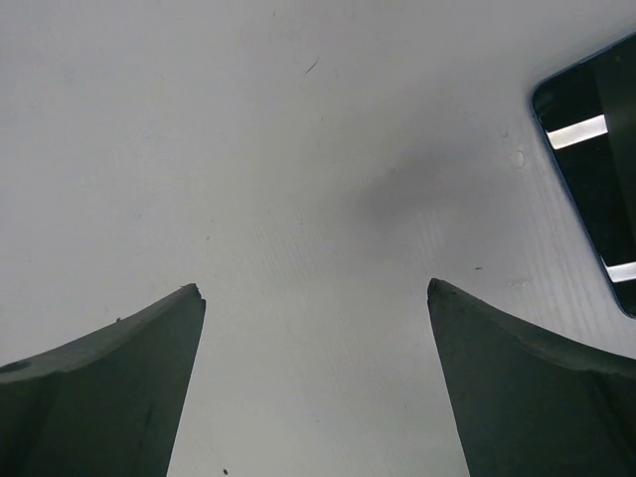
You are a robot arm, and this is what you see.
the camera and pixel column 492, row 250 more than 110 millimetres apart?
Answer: Yes.
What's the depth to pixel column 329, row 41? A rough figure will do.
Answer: 251 millimetres from the camera.
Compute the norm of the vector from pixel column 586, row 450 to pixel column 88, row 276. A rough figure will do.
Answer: Roughly 435 millimetres in a straight line.
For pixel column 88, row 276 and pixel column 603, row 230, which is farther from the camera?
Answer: Pixel column 88, row 276 is deeper.
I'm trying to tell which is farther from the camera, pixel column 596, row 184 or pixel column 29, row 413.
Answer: That would be pixel column 596, row 184.
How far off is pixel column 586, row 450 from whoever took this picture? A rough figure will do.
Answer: Maybe 65 millimetres.
